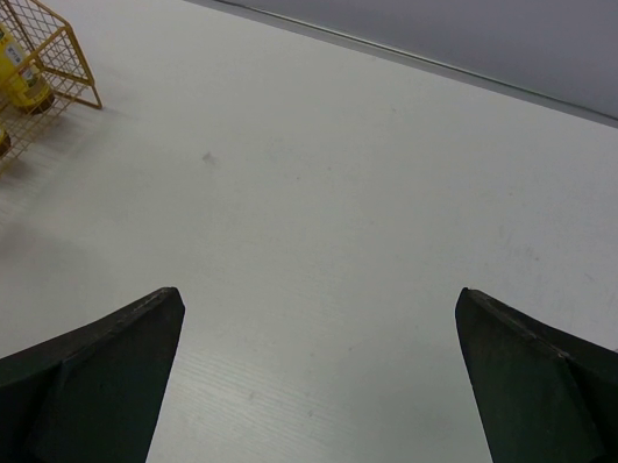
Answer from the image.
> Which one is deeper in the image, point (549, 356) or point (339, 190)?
The more distant is point (339, 190).
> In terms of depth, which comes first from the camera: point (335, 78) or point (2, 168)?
That's point (2, 168).
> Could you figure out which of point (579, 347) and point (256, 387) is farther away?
That would be point (256, 387).
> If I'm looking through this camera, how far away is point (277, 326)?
Approximately 42.9 centimetres.
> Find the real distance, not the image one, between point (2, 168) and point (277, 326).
About 36.0 centimetres, straight-line.
